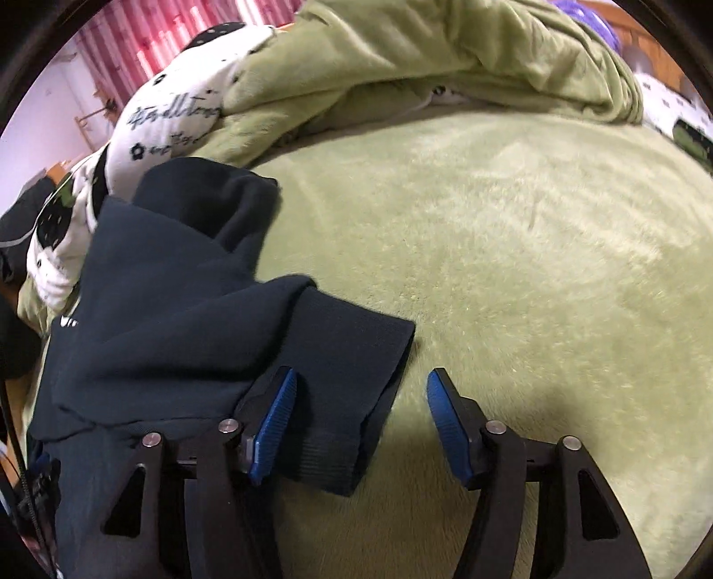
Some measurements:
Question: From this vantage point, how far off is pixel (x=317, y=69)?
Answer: That's 23.0 centimeters.

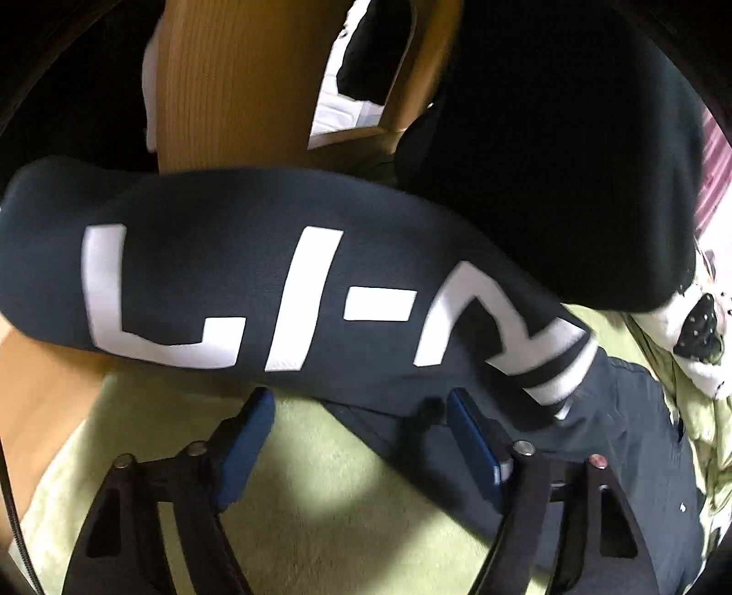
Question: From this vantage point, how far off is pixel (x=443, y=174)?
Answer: That's 11.7 centimeters.

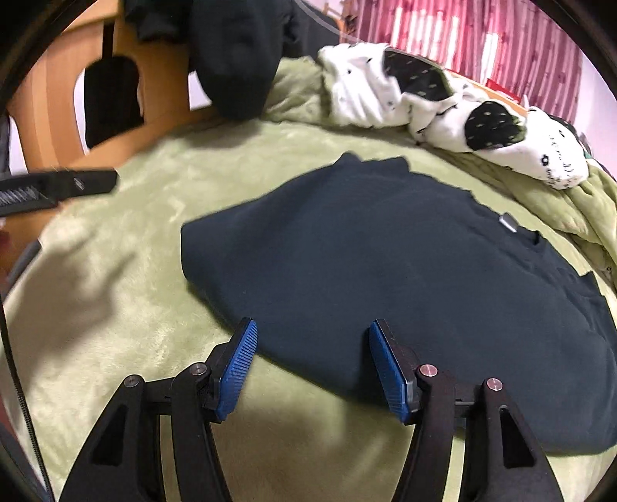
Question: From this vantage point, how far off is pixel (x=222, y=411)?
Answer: That's 6.4 centimeters.

